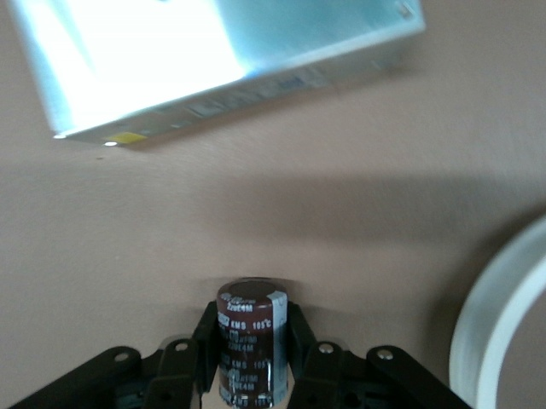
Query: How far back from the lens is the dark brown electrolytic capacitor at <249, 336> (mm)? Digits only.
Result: 127
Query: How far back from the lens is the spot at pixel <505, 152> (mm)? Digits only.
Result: 144
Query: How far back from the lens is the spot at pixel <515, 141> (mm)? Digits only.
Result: 143
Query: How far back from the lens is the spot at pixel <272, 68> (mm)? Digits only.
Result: 111
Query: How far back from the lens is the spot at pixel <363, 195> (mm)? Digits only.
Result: 150
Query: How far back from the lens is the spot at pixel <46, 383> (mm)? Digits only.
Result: 170
